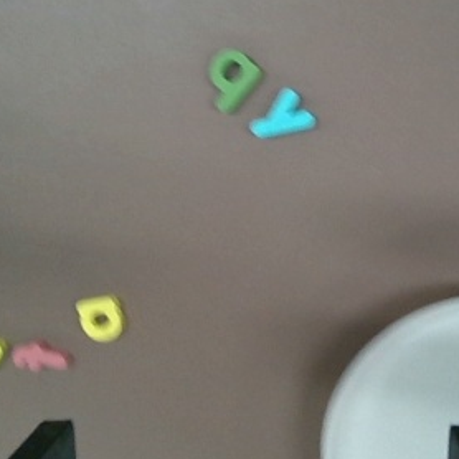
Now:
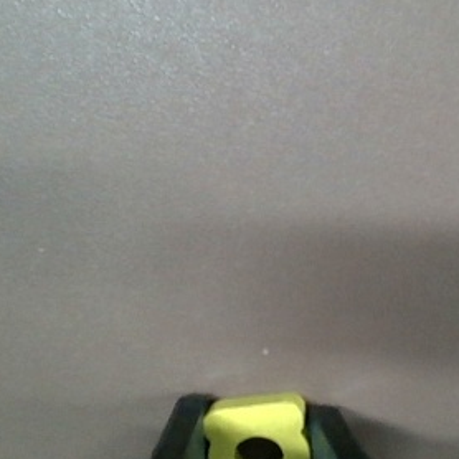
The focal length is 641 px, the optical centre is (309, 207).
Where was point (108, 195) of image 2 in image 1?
[48, 215]
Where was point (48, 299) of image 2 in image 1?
[22, 254]
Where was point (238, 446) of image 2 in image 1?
[94, 316]
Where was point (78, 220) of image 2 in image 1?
[36, 224]
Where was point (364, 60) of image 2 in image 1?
[149, 175]
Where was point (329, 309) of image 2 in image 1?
[132, 267]
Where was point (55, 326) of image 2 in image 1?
[24, 264]
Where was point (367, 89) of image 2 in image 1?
[150, 186]
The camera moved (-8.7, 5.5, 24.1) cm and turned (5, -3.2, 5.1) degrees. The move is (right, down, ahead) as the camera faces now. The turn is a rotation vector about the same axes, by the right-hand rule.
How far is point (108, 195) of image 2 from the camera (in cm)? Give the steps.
Match in image 1: (48, 215)
Lens distortion: small
Corrected for the turn = (48, 215) rotated by (-5, 3.2, -5.1) degrees = (91, 292)
Shift in y = 292 - 195 = 97 px
Pixels from centre = 292 - 207 = 85 px
Depth = (focal length · move down - pixels from centre · move ahead) / shift = (641 · 5.5 - 85 · 24.1) / 97 = (3525.5 - 2048.5) / 97 = 1477 / 97 = 15.2 cm
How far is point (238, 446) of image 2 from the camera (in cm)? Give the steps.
Match in image 1: (94, 316)
Lens distortion: small
Corrected for the turn = (94, 316) rotated by (-5, 3.2, -5.1) degrees = (142, 390)
Shift in x = 142 - 238 = -96 px
Pixels from centre = 142 - 309 = -167 px
Depth = (focal length · move right - pixels from centre · move ahead) / shift = (641 · (-8.7) - (-167) · 24.1) / (-96) = (-5576.7 - (-4024.7)) / (-96) = -1552 / (-96) = 16.2 cm
